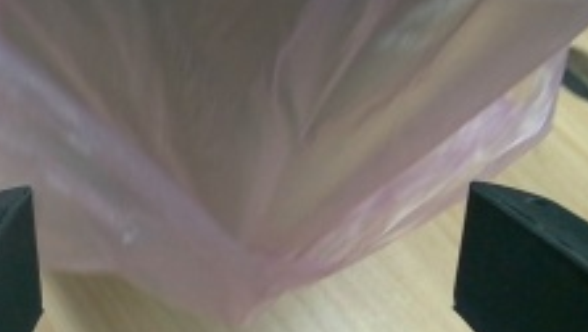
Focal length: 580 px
Query: Does the surface at (90, 277) lie farther from the camera than the surface at (436, 262)? Return a boolean.
Result: False
Query: Tell me how far into the scene the surface at (90, 285) sits, measured from the camera. (Unit: mm)
Result: 215 mm.
Query: How far is the surface at (222, 330) from me, looking through this camera? (Unit: mm)
Result: 225 mm.
